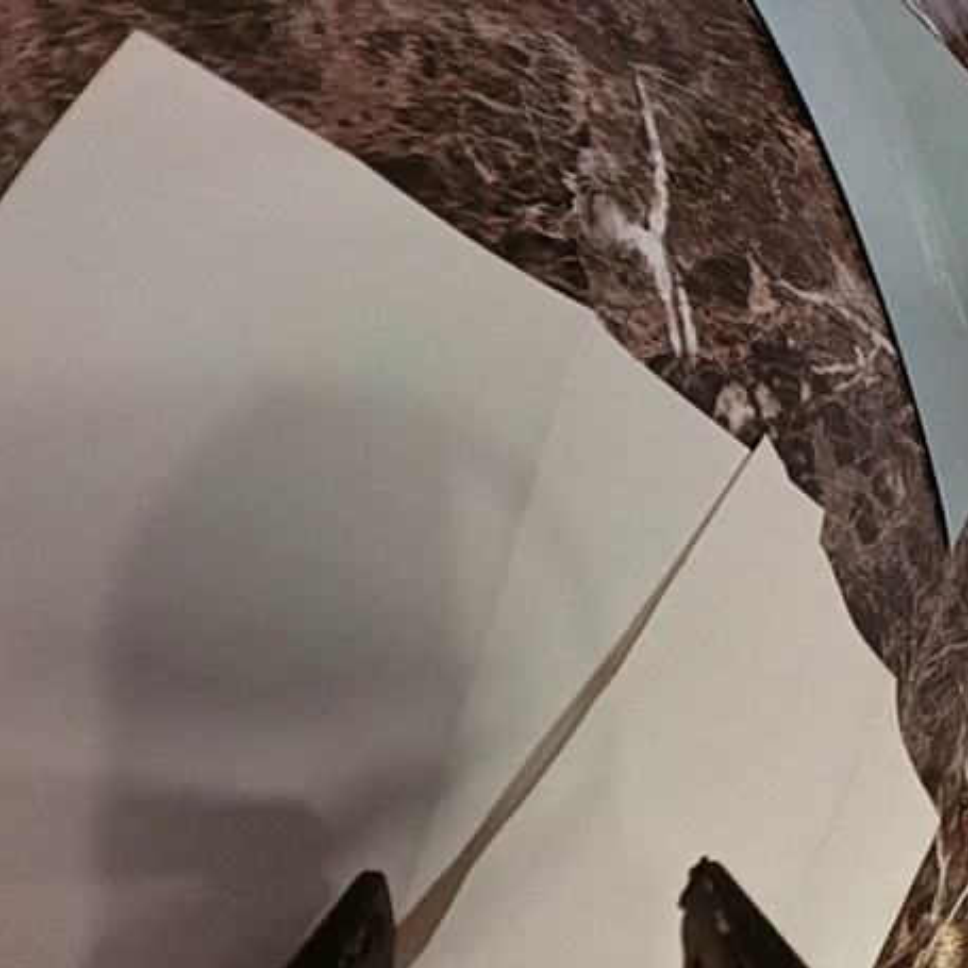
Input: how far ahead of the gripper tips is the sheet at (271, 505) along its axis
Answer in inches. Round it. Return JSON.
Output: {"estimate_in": 1}
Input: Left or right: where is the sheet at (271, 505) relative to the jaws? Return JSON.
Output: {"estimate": "left"}
